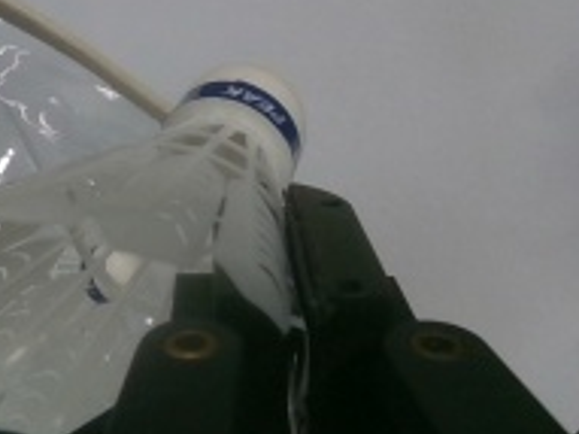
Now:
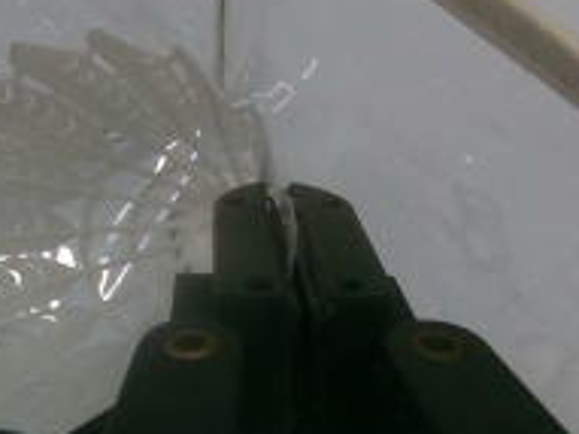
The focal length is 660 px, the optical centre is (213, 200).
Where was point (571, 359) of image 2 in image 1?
hidden
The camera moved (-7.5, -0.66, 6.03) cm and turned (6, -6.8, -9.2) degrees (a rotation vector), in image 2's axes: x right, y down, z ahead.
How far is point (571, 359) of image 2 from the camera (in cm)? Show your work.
Same point in image 1: hidden, so can't triangulate
Depth ~ 32.8 cm
